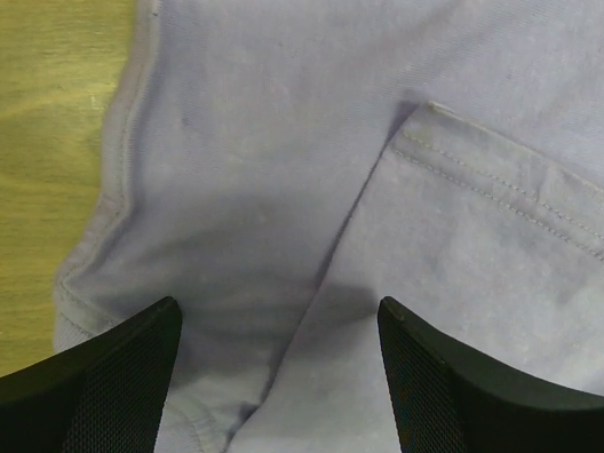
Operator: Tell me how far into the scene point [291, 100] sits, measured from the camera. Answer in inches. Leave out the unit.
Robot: 5
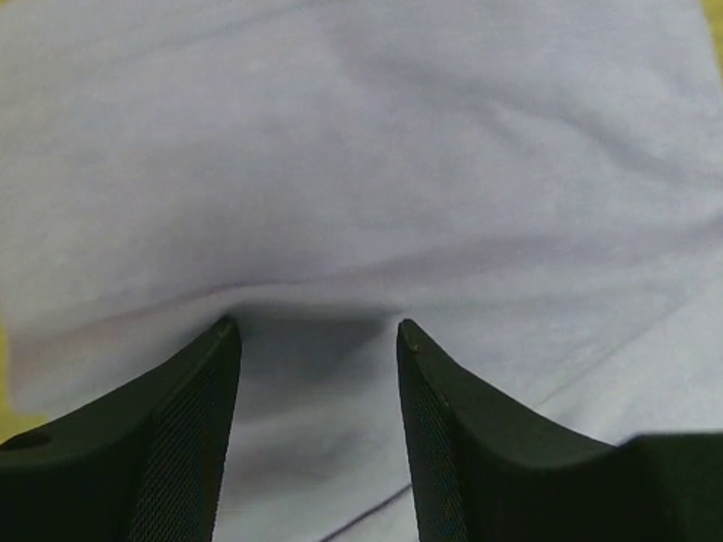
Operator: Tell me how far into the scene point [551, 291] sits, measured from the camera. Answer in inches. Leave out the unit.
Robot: 7
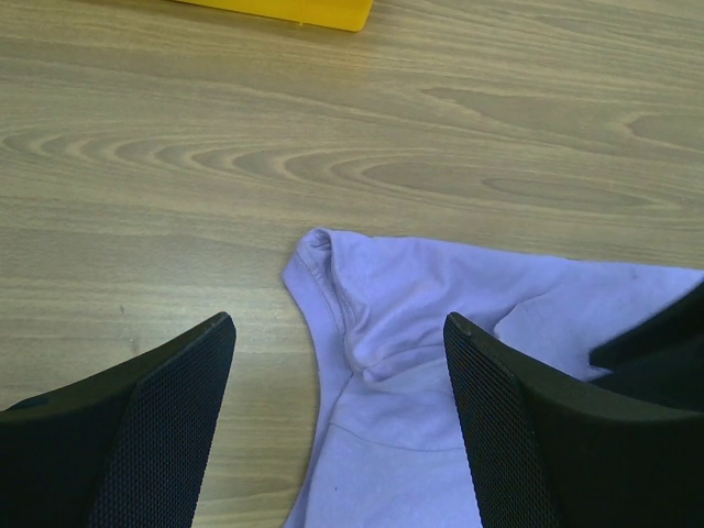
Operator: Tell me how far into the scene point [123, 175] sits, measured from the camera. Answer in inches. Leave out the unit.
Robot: 11
